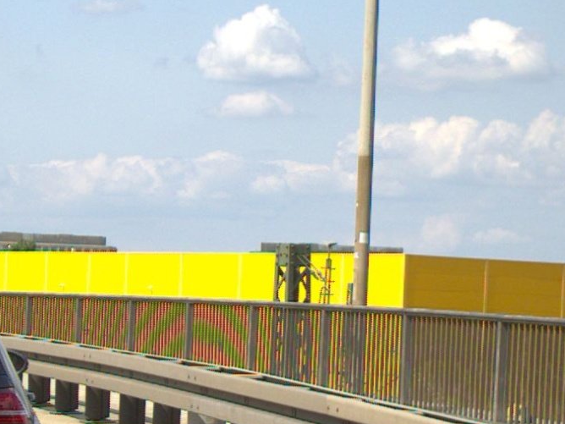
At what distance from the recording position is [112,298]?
120 ft

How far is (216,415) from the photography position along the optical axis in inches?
806

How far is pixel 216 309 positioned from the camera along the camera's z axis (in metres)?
32.2

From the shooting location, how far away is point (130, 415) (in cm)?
2417
